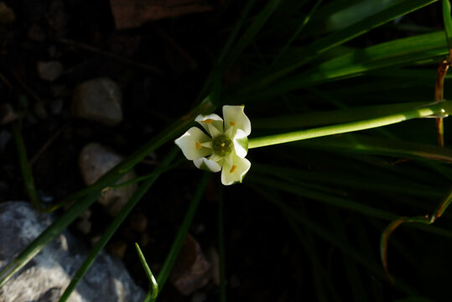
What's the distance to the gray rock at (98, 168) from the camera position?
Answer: 9 in.
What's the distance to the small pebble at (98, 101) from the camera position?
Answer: 9 in.
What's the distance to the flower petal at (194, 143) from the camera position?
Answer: 7 in.
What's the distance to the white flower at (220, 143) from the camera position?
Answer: 7 in.
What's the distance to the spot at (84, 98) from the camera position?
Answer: 9 in.
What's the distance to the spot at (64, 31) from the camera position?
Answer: 10 in.
